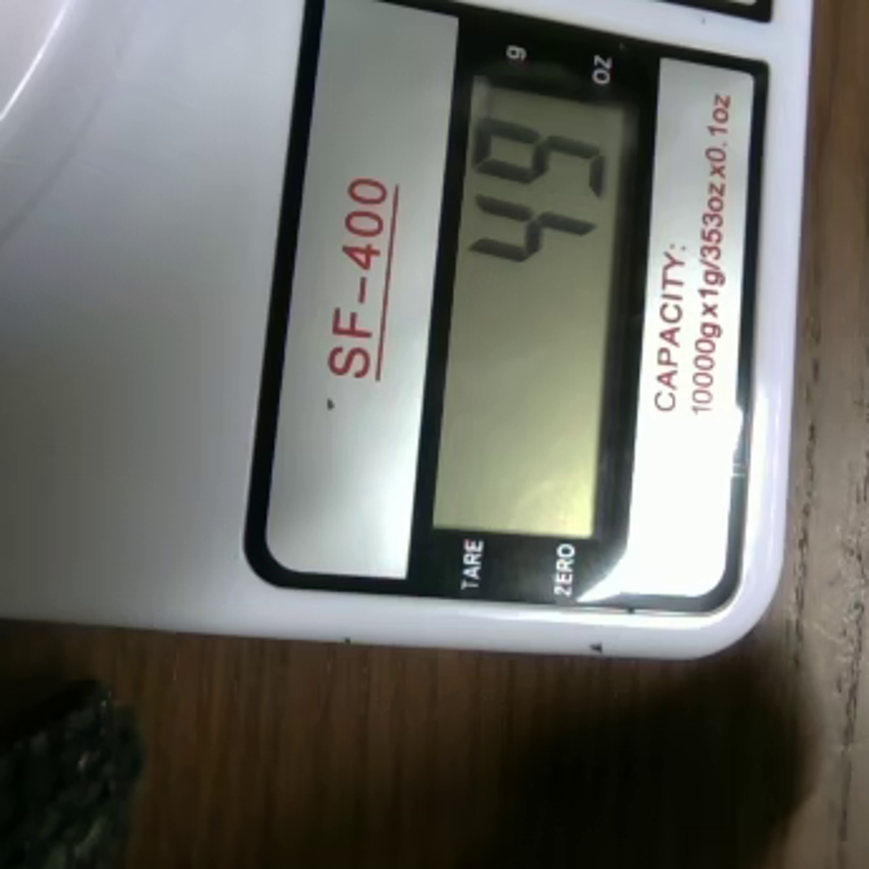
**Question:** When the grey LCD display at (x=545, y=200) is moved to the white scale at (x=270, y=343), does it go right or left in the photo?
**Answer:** Left.

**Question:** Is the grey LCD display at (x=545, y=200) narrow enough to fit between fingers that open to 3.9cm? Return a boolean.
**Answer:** True

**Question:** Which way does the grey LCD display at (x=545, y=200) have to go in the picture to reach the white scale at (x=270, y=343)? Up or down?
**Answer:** Down.

